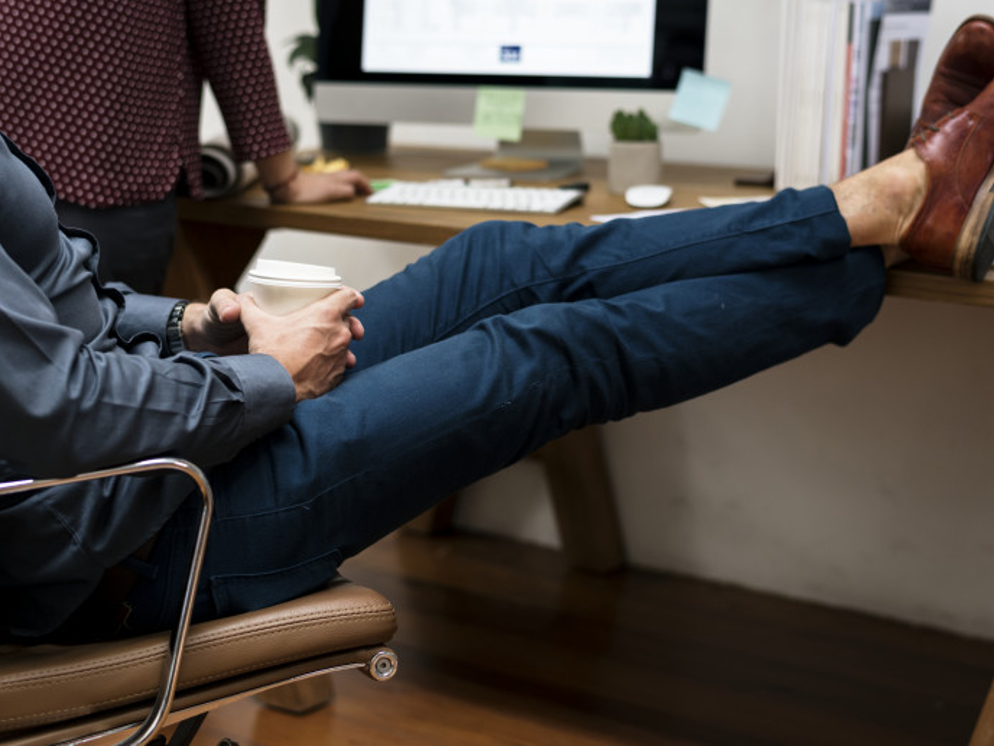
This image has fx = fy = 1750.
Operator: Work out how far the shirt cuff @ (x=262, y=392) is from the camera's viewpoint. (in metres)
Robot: The depth is 1.60 meters.
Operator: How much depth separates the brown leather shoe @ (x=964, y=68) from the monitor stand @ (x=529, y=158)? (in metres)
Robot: Looks like 0.65 meters.
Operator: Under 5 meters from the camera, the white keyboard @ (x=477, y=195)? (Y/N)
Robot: Y.
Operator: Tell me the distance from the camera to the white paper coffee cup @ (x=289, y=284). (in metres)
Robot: Maybe 1.70 meters.
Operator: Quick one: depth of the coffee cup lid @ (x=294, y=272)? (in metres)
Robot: Maybe 1.70 meters.
